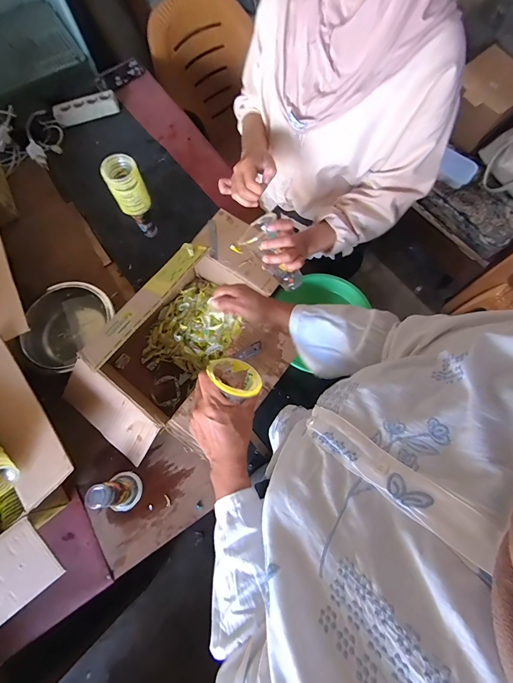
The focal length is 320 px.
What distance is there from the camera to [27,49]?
118.2cm

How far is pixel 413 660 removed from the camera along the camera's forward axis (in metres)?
0.155

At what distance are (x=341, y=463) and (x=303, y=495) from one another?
41 mm

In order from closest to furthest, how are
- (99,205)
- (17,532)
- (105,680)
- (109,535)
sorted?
(17,532) → (109,535) → (99,205) → (105,680)

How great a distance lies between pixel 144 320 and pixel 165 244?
1.169 feet

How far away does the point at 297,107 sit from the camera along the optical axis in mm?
541

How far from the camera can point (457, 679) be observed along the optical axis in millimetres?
141

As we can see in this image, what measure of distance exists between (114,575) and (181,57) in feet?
5.546

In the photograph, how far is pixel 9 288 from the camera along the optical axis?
66.7 cm

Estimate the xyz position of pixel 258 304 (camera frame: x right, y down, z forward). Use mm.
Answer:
(3, -61, 527)

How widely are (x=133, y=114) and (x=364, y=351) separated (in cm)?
107.2

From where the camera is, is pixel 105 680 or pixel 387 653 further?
pixel 105 680

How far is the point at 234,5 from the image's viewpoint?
3.890ft

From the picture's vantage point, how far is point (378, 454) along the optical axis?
0.820 feet

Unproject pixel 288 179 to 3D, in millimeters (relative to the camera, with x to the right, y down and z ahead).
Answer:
(64, -323, 632)

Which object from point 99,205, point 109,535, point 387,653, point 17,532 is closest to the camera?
point 387,653

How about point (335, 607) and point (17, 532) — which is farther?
point (17, 532)

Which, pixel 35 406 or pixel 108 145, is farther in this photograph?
pixel 108 145

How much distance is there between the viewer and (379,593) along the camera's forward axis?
184 mm

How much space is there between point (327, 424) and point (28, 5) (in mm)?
2013

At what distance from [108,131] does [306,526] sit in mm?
1223

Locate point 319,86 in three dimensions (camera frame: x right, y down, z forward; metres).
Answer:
(0.100, -0.411, 0.509)

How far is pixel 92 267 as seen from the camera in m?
0.868
